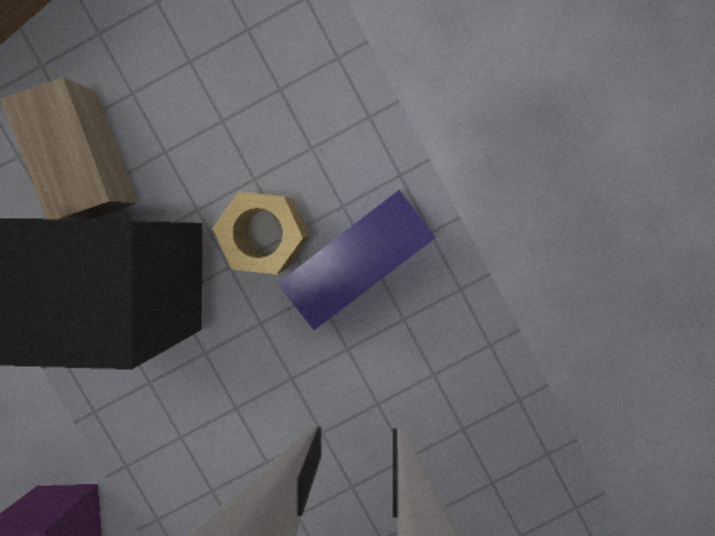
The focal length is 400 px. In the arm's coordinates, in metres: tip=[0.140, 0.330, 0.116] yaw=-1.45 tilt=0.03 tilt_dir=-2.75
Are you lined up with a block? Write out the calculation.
Block: pixel (356, 260)
Spot straight below the gripper: (372, 342)
Gap right in the picture ~ -0.007 m
Gap up in the picture ~ 0.047 m
Picture right, in the arm's axes = (cos(yaw), sin(yaw)) = (cos(-1.45), sin(-1.45)) = (0.121, -0.993)
Picture up, in the arm's axes = (-sin(yaw), cos(yaw)) = (0.993, 0.121)
Move = gap right * picture right + gap up * picture up = -0.007 * (0.121, -0.993) + 0.047 * (0.993, 0.121) = (0.046, 0.013) m
Goal = tip + move = (0.140, 0.330) + (0.046, 0.013) = (0.186, 0.343) m
Distance to move = sqrt(0.046**2 + 0.013**2) = 0.048 m
Lined up (within 0.02 m)? 0.048 >= 0.02, so no
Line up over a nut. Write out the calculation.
Nut: pixel (240, 242)
Spot straight below the gripper: (372, 342)
Gap right in the picture ~ -0.068 m
Gap up in the picture ~ 0.056 m
Picture right, in the arm's axes = (cos(yaw), sin(yaw)) = (cos(-1.45), sin(-1.45)) = (0.121, -0.993)
Picture up, in the arm's axes = (-sin(yaw), cos(yaw)) = (0.993, 0.121)
Move = gap right * picture right + gap up * picture up = -0.068 * (0.121, -0.993) + 0.056 * (0.993, 0.121) = (0.047, 0.074) m
Goal = tip + move = (0.140, 0.330) + (0.047, 0.074) = (0.187, 0.404) m
Distance to move = sqrt(0.047**2 + 0.074**2) = 0.088 m
Already lined up (within 0.02 m)? 0.088 >= 0.02, so no
